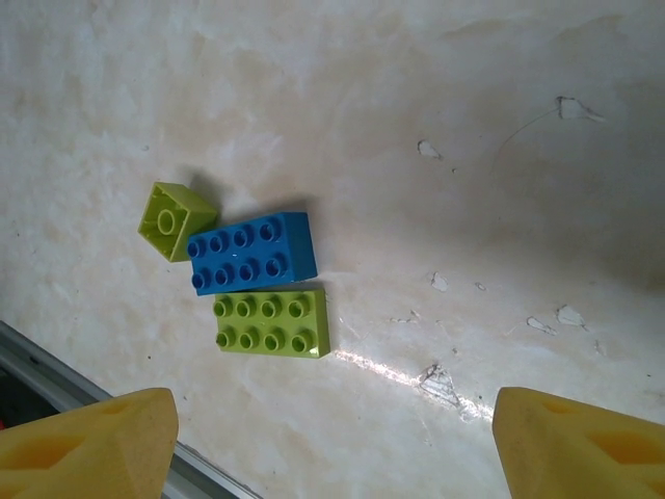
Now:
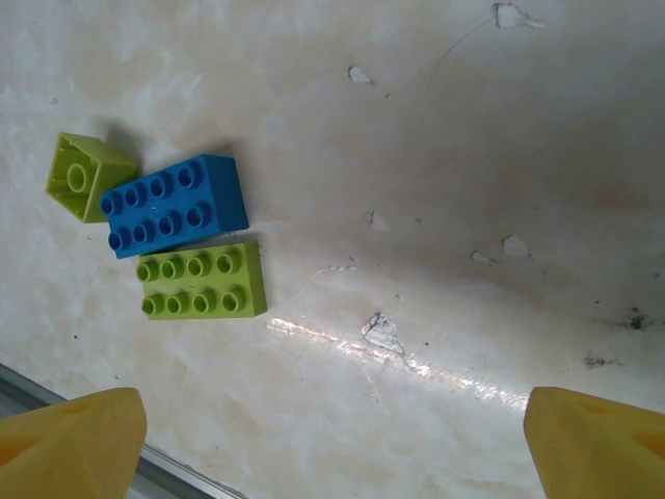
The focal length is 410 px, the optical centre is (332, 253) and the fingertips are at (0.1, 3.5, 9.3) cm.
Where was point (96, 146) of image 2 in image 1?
[184, 194]
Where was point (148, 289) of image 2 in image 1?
[221, 323]
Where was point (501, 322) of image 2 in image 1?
[553, 385]
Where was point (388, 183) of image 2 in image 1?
[450, 248]
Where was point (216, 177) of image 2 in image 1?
[292, 232]
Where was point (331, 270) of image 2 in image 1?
[393, 322]
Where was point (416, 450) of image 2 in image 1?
[465, 495]
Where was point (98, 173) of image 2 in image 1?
[186, 220]
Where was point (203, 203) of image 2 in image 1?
[280, 255]
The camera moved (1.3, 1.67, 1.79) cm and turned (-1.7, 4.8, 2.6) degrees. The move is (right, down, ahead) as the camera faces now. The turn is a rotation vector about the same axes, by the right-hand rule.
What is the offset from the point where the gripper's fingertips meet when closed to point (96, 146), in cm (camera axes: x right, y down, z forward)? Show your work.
Match in image 1: (184, 194)
Lens distortion: small
With the camera's turn undone = (184, 194) rotated by (1.7, -4.8, -2.6) degrees = (140, 187)
Shift in x = 140 - 96 = 44 px
Pixels from centre = 140 - 332 = -192 px
Depth = (focal length · move right - pixels from centre · move ahead) / shift = (410 · 1.3 - (-192) · 1.79) / 44 = (533 - (-343.68)) / 44 = 876.68 / 44 = 19.9 cm
Right of the camera ≈ -11.6 cm
Down from the camera ≈ -5.3 cm
Offset = (right, down, depth) - fingertips = (-11.6, -5.3, 19.9) - (0.1, 3.5, 9.3) = (-11.7, -8.8, 10.6) cm
Would the fingertips close on that exact spot? no
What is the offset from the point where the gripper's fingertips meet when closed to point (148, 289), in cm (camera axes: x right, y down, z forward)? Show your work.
Match in image 1: (221, 323)
Lens distortion: small
With the camera's turn undone = (221, 323) rotated by (1.7, -4.8, -2.6) degrees = (187, 318)
Shift in x = 187 - 148 = 39 px
Pixels from centre = 187 - 332 = -145 px
Depth = (focal length · move right - pixels from centre · move ahead) / shift = (410 · 1.3 - (-145) · 1.79) / 39 = (533 - (-259.55)) / 39 = 792.55 / 39 = 20.3 cm
Right of the camera = (x - centre x) · depth / focal length = (148 - 332) · 20.3 / 410 = -9.1 cm
Down from the camera = (y - centre y) · depth / focal length = (289 - 253) · 20.3 / 410 = 1.8 cm
Offset = (right, down, depth) - fingertips = (-9.1, 1.8, 20.3) - (0.1, 3.5, 9.3) = (-9.2, -1.7, 11.0) cm
Would the fingertips close on that exact spot? no
